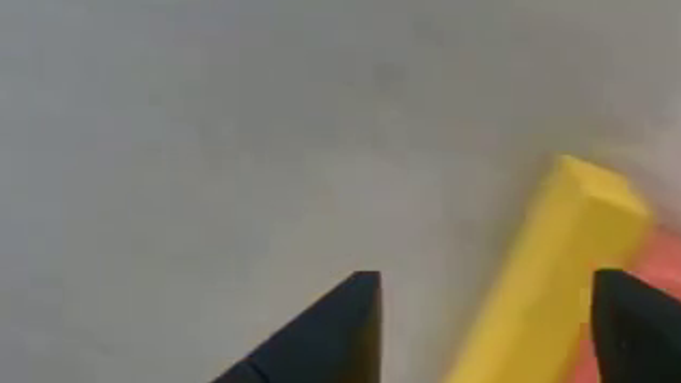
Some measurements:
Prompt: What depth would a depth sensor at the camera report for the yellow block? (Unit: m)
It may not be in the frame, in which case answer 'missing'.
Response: 0.132

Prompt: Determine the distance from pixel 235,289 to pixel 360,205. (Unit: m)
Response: 0.036

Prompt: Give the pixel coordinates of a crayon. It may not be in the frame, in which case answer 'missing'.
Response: missing

